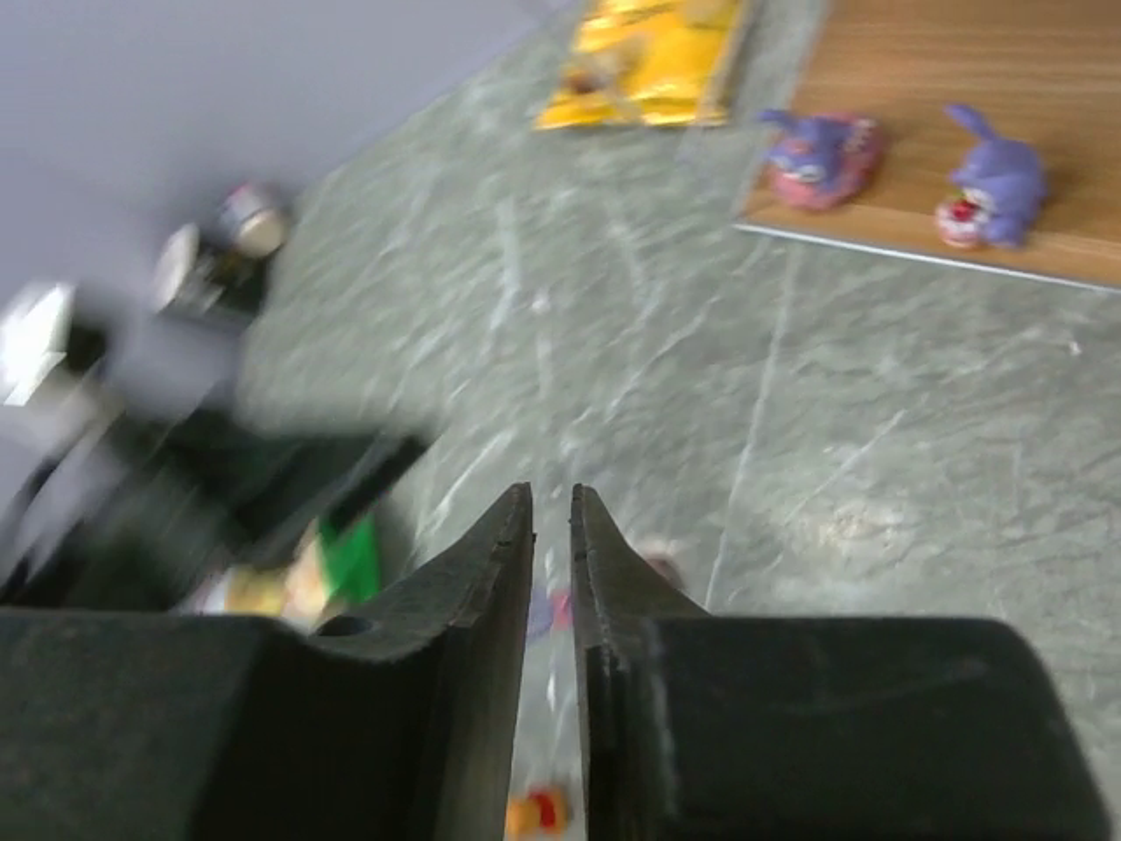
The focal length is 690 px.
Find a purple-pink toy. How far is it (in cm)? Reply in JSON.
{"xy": [824, 158], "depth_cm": 37.8}
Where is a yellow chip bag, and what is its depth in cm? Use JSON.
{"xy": [652, 60], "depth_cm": 51.8}
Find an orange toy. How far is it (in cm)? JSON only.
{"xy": [543, 810], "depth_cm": 44.0}
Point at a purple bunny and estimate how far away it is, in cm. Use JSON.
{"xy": [1002, 179], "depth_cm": 31.2}
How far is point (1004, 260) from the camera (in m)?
0.354
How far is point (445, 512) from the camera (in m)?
0.588
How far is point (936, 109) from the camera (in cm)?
39.2
